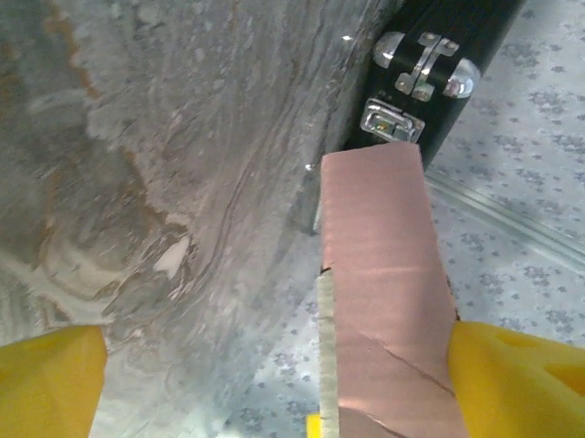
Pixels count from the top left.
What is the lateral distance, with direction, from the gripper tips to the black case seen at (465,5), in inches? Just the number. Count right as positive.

4.8

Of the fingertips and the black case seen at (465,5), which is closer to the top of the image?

the black case seen at (465,5)

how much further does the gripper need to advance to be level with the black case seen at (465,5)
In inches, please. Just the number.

8.2

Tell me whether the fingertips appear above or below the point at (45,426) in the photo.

above

